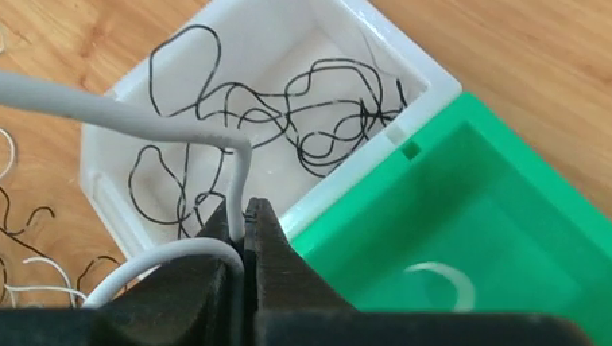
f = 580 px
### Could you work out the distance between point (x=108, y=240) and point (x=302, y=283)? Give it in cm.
29.2 centimetres

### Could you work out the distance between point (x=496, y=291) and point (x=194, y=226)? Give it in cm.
16.7 centimetres

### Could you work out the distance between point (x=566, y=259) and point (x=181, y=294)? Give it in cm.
23.3 centimetres

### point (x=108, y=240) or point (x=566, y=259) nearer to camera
point (x=566, y=259)

